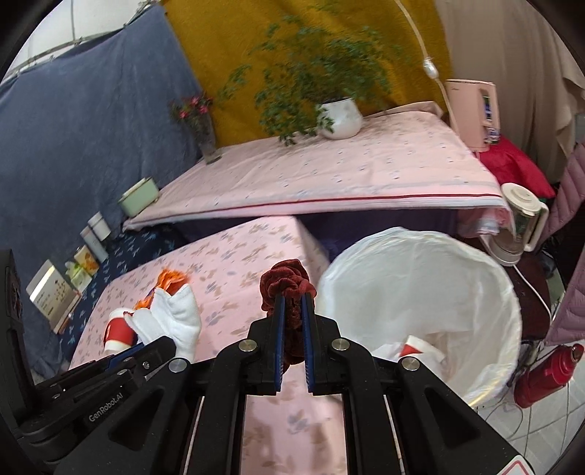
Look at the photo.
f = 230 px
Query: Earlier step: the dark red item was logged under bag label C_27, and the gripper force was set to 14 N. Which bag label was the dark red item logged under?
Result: Bag label C_27
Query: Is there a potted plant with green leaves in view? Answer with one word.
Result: Yes
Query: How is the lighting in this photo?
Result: The scene is lit by daylight that looks brighter on the right, with the dark gripper in shadow at the front.
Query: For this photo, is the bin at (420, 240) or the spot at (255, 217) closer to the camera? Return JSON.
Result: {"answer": "bin at (420, 240)"}
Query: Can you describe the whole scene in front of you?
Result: Your dark gripper is holding a crumpled dark red item over a table covered with a pale pink patterned cloth, next to a large round white tub with a few items inside. Behind it is a raised surface with the same kind of cloth, holding a leafy plant in a white pot and a vase of red flowers. Blue-grey and mustard-yellow fabric hangs at the back, and various small items sit on the left and right.
